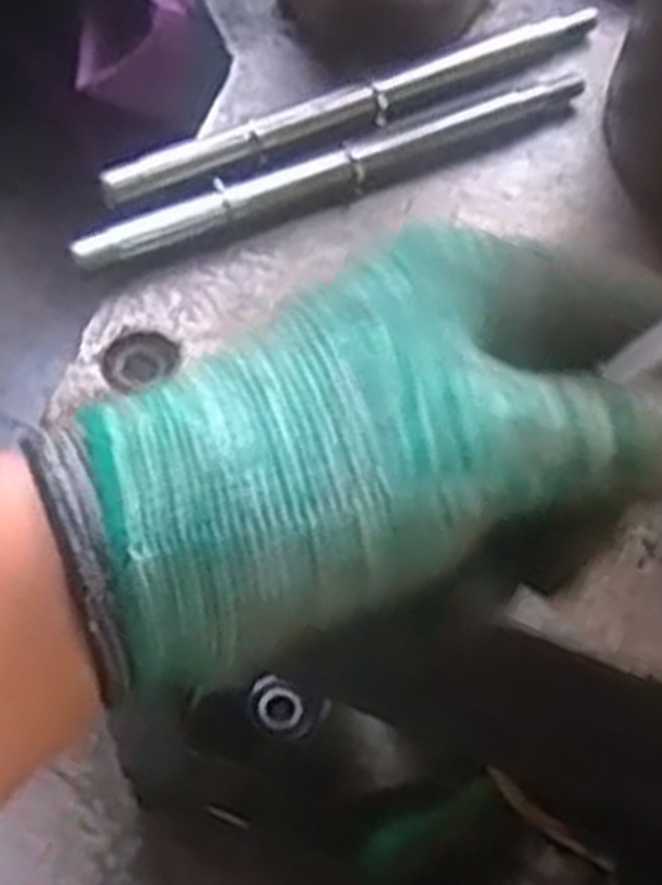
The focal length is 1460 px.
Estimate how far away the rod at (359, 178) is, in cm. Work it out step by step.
Endpoints: (73, 262), (583, 93)
Real size ≈ 16.0 cm
Size in pixels = √((583 - 73)² + (262 - 93)²) = 537 px
Depth = focal length · real size / size in pixels = 1460 · 16.0 / 537 = 43.5 cm
